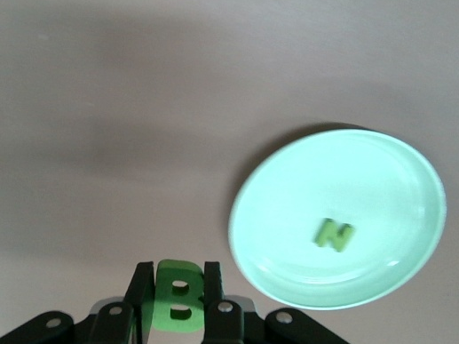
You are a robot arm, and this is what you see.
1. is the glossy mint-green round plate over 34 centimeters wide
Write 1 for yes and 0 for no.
0
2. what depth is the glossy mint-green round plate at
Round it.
The glossy mint-green round plate appears at a camera distance of 34 centimeters.
